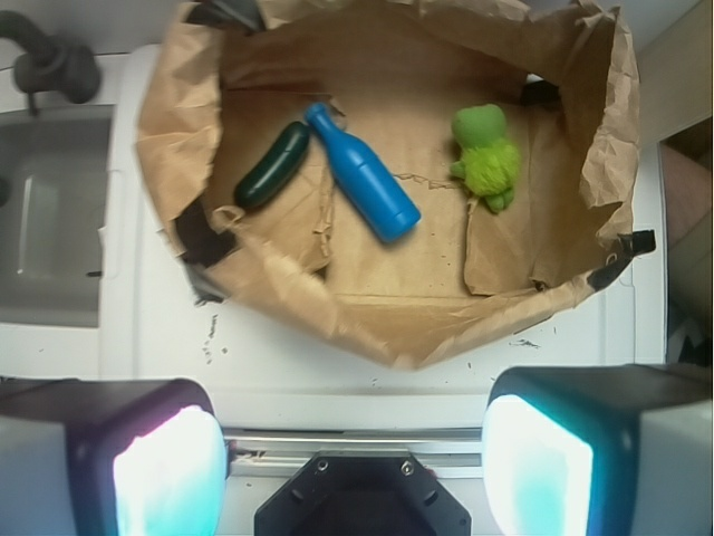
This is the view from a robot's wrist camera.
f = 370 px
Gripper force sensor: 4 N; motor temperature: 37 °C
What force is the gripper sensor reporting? 4 N
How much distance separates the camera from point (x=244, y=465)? Roughly 26.5 centimetres from the viewpoint.
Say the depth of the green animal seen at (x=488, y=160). 24.7 centimetres from the camera.
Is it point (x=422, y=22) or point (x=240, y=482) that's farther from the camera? That would be point (x=240, y=482).
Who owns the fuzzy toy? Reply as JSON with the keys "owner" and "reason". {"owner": null, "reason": "The photo does not show who owns the toy, so I can't tell."}
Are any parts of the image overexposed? Yes, the glowing gripper pads
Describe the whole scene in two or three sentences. A view from above shows an open container lined with crumpled brown paper, holding a dark green cucumber-like item, a blue bottle and a green fuzzy toy. Black tape is stuck to the paper in places, and the container stands on a white surface with a grey basin to the left. Two gripper fingers with brightly glowing pads reach in from the bottom corners.
